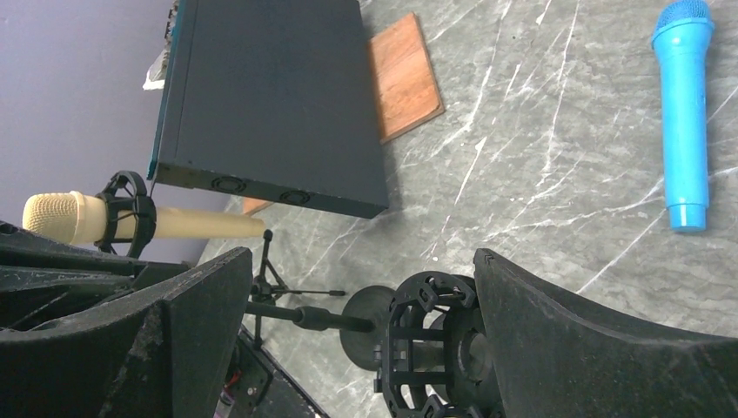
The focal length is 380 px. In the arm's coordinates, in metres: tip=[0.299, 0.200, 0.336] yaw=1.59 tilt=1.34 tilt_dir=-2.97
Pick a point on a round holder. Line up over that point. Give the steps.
Round holder: pixel (367, 306)
Spot straight below the gripper: (549, 330)
Gap right in the image: about -0.224 m
Gap up in the image: about 0.045 m
Image right, in the arm's axes = (cos(yaw), sin(yaw)) = (cos(1.59), sin(1.59)) = (-0.019, 1.000)
Image up, in the arm's axes = (-sin(yaw), cos(yaw)) = (-1.000, -0.019)
Move = gap right * image right + gap up * image up = -0.224 * (-0.019, 1.000) + 0.045 * (-1.000, -0.019) = (-0.041, -0.225) m
New position = tip + move = (0.299, 0.200) + (-0.041, -0.225) = (0.258, -0.025) m
Length of the move = sqrt((-0.041)^2 + (-0.225)^2) = 0.229 m
Lined up already (within 0.02 m)? 0.229 >= 0.02, so no
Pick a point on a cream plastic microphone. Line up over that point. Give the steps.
Cream plastic microphone: pixel (65, 217)
Spot straight below the gripper: (549, 330)
Gap right in the image: about -0.300 m
Gap up in the image: about 0.081 m
Image right, in the arm's axes = (cos(yaw), sin(yaw)) = (cos(1.59), sin(1.59)) = (-0.019, 1.000)
Image up, in the arm's axes = (-sin(yaw), cos(yaw)) = (-1.000, -0.019)
Move = gap right * image right + gap up * image up = -0.300 * (-0.019, 1.000) + 0.081 * (-1.000, -0.019) = (-0.075, -0.302) m
New position = tip + move = (0.299, 0.200) + (-0.075, -0.302) = (0.224, -0.102) m
Length of the move = sqrt((-0.075)^2 + (-0.302)^2) = 0.311 m
Lined up already (within 0.02 m)? 0.311 >= 0.02, so no
